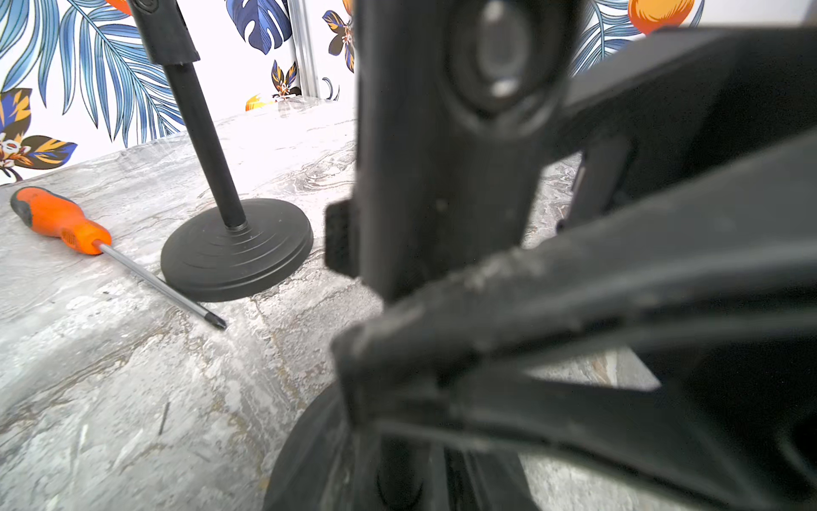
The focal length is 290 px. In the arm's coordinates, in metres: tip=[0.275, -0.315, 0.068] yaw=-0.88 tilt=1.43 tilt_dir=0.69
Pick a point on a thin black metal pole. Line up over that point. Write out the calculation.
Thin black metal pole: at (183, 78)
Spot straight below the gripper: (401, 474)
Error right in the image ~ -0.129 m
Error up in the image ~ 0.137 m
Image right, in the arm's axes = (cos(yaw), sin(yaw)) = (cos(-0.88), sin(-0.88)) = (0.637, -0.771)
Image up, in the arm's axes = (-sin(yaw), cos(yaw)) = (0.771, 0.637)
Move = error right * image right + error up * image up = -0.129 * (0.637, -0.771) + 0.137 * (0.771, 0.637) = (0.023, 0.187) m
New position = tip + move = (0.275, -0.315) + (0.023, 0.187) = (0.298, -0.128) m
Distance to move = sqrt(0.023**2 + 0.187**2) = 0.188 m
Lined up already (within 0.02 m)? 0.188 >= 0.02, so no
